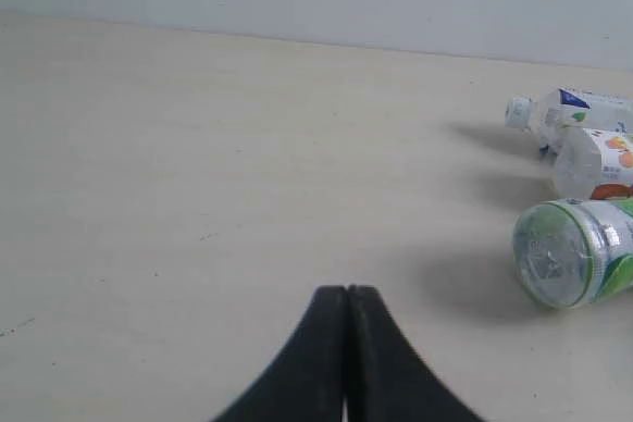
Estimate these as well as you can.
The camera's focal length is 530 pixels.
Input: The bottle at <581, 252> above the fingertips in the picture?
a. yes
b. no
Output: a
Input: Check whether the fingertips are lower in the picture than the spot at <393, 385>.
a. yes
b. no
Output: b
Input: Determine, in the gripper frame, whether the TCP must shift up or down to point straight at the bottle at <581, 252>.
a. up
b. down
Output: b
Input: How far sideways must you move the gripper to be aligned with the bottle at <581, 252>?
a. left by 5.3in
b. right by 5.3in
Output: b
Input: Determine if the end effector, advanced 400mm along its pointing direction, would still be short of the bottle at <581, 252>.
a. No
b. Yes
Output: a
